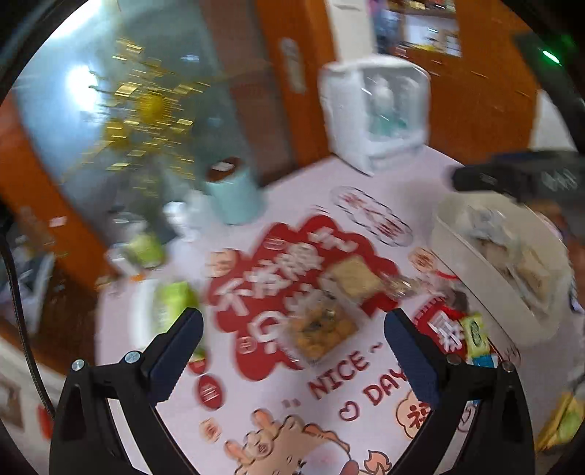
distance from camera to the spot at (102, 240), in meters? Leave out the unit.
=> 0.446
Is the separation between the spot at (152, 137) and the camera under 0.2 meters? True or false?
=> false
